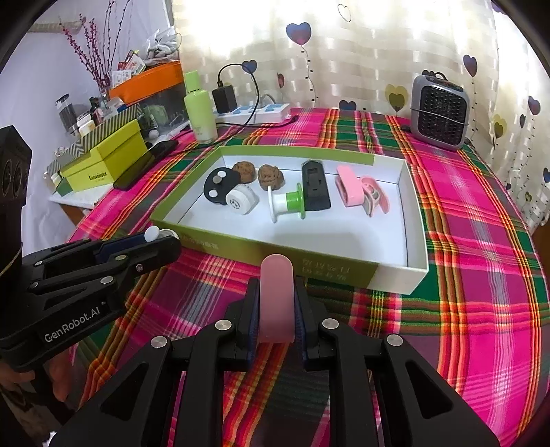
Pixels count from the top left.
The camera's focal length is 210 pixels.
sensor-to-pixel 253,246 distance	15.0 cm
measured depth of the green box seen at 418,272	11.2 cm
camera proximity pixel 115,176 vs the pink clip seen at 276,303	the pink clip seen at 276,303
